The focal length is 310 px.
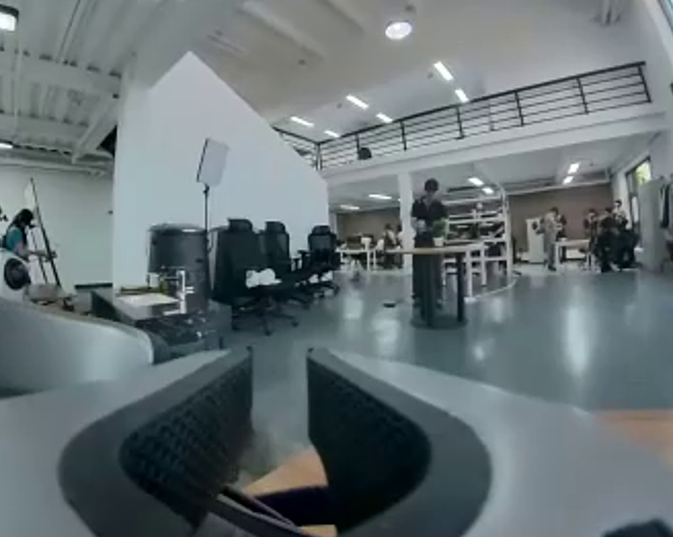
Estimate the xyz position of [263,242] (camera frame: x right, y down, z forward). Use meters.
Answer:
(-0.958, -0.328, 4.021)

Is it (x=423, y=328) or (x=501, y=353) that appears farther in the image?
(x=423, y=328)

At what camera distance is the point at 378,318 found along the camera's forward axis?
142.85 inches

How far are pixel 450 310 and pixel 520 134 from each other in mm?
3997

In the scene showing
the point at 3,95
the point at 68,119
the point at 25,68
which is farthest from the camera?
the point at 68,119

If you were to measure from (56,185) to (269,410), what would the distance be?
5.602m

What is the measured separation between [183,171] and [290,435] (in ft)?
9.299

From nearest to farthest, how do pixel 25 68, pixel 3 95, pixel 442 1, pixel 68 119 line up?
pixel 25 68 → pixel 3 95 → pixel 68 119 → pixel 442 1

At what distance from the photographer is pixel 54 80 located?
1.873 m

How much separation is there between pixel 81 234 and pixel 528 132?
8.713 metres

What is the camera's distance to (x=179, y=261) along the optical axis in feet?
9.429

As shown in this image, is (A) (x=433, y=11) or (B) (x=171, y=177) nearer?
(B) (x=171, y=177)

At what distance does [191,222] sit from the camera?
10.464 feet

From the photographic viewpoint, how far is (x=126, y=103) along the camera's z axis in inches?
90.51

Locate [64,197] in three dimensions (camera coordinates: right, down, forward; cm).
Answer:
(-491.3, -110.3, 420.1)

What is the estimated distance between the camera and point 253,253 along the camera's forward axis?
11.853 ft

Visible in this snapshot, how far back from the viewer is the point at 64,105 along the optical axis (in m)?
2.685

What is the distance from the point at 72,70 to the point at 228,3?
2.067 metres

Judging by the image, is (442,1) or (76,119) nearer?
(76,119)

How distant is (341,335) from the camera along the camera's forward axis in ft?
10.124

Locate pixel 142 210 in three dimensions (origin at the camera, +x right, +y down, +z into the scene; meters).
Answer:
(-1.892, -0.524, 2.616)

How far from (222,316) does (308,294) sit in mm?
3164

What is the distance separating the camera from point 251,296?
321.6 cm
